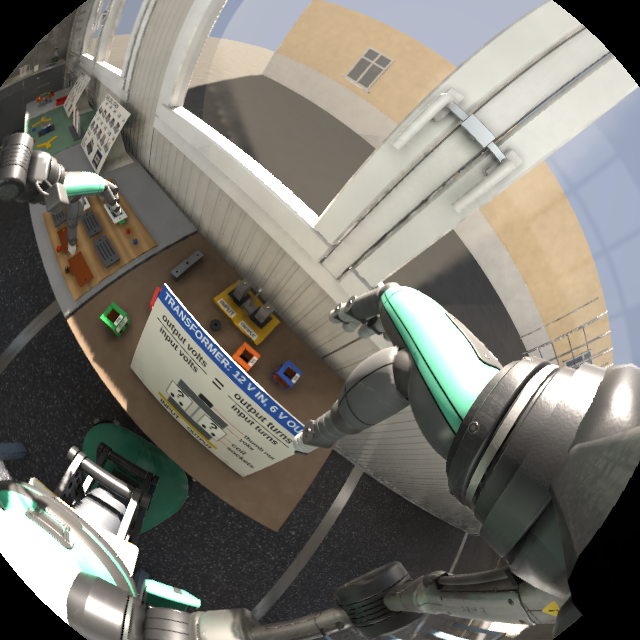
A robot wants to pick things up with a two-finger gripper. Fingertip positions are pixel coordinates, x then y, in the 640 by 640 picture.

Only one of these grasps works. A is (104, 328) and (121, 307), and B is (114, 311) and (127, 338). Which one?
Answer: A

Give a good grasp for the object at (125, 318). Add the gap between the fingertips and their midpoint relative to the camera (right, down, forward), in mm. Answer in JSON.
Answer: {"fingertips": [[105, 330], [126, 310]], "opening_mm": 85, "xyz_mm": [-549, 0, 476]}

